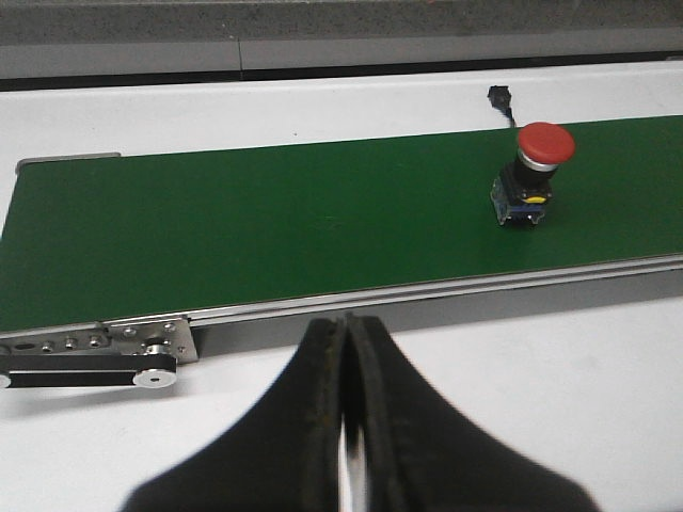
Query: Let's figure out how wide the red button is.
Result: about 34 millimeters
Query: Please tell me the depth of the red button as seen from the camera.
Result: about 340 millimeters
